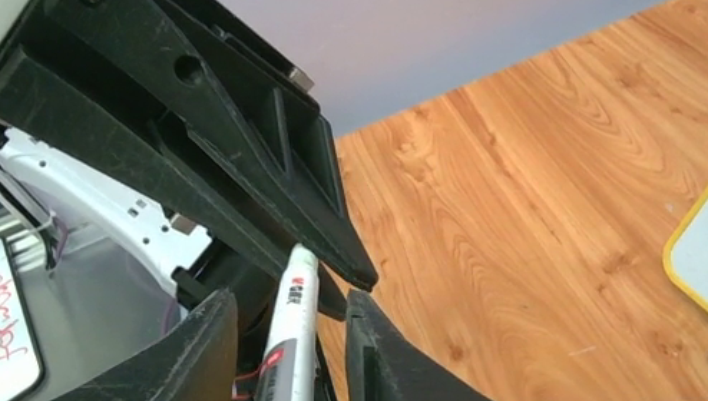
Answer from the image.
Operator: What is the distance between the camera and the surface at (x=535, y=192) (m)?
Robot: 0.65 m
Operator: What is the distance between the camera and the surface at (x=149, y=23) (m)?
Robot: 0.17 m
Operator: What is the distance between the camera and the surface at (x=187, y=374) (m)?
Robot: 0.09 m
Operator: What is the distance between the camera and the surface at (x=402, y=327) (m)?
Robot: 0.58 m
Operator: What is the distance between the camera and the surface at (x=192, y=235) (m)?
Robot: 0.50 m
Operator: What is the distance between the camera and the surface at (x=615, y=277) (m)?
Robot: 0.56 m
